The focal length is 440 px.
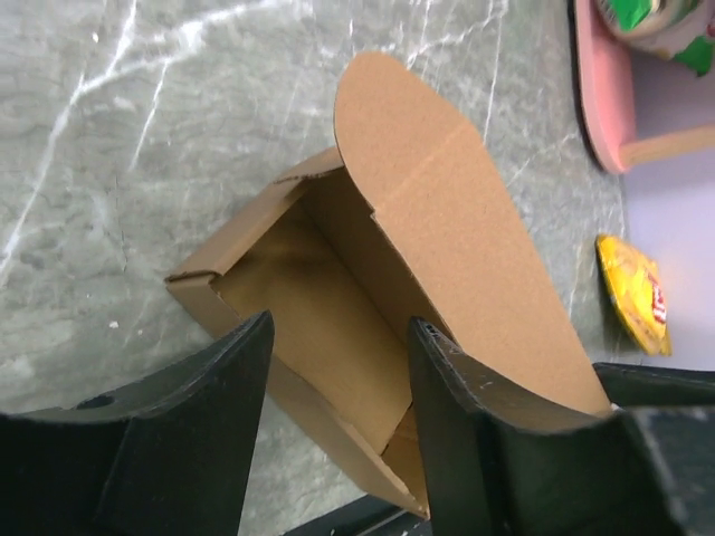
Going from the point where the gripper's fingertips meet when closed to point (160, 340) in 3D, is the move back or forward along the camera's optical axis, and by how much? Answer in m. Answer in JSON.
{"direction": "forward", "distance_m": 0.049}

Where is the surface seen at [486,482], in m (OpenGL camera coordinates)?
(0.018, -0.029, -0.059)

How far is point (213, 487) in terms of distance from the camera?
9.0 cm

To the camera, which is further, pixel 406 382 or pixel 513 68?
pixel 513 68

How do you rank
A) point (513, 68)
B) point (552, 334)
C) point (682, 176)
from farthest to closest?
point (682, 176), point (513, 68), point (552, 334)

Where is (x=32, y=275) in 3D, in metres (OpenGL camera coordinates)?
(-0.125, -0.002, -0.168)

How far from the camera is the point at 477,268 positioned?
0.14 meters

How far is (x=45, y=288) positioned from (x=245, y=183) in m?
0.10

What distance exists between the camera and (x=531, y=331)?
15.8 centimetres

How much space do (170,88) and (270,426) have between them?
0.585 ft

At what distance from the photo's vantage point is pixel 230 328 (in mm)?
188

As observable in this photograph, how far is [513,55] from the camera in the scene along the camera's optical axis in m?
0.47

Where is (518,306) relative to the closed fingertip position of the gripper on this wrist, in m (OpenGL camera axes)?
(0.063, 0.005, -0.004)

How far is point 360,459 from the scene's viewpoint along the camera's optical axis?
22.3 cm

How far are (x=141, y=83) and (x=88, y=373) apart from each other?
13.2cm

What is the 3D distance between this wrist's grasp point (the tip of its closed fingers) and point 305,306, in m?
0.11

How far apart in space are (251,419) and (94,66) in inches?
6.67

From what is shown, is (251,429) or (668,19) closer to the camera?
(251,429)

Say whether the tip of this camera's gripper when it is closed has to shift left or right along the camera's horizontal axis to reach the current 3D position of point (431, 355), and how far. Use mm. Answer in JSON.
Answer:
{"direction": "right", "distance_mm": 24}

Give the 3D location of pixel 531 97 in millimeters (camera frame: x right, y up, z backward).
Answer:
(197, 194, -487)

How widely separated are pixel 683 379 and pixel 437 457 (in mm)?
143

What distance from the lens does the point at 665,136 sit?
0.56 metres

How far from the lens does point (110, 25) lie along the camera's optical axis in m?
0.19

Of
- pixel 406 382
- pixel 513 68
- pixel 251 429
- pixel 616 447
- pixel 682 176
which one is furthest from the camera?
pixel 682 176

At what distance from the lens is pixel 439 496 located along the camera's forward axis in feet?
0.30

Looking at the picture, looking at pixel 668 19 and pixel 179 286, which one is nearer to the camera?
pixel 179 286

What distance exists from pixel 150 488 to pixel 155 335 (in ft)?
0.48
